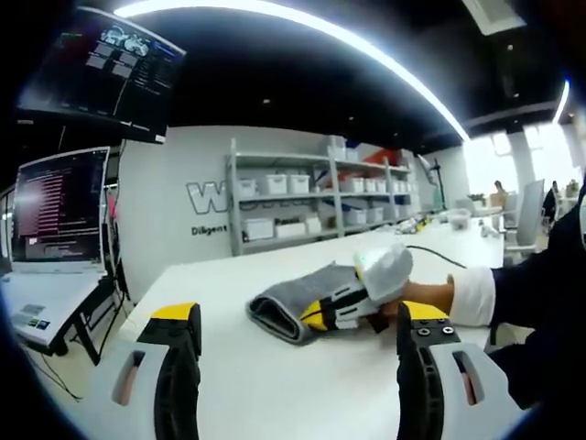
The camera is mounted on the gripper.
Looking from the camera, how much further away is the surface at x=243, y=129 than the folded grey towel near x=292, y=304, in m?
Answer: 2.63
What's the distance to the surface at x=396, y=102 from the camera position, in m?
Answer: 2.78
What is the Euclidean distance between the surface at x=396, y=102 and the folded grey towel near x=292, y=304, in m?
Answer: 3.83
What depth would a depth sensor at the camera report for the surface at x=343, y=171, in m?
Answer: 3.79
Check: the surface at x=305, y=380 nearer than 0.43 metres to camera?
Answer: yep
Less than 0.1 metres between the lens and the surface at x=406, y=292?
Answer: nope
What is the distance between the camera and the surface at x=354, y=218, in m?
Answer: 3.33
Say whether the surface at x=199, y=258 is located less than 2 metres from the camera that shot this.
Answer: nope
